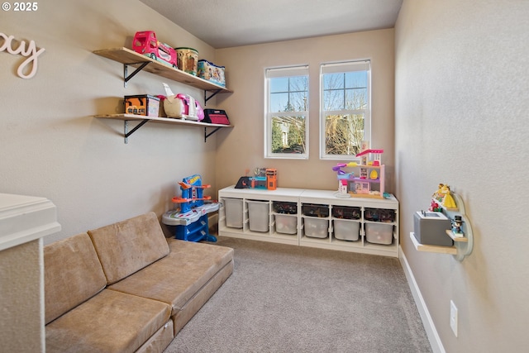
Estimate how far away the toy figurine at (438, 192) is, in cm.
140.7
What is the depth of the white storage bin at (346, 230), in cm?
317.2
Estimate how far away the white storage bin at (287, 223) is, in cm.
342.7
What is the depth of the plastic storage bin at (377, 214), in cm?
309.8
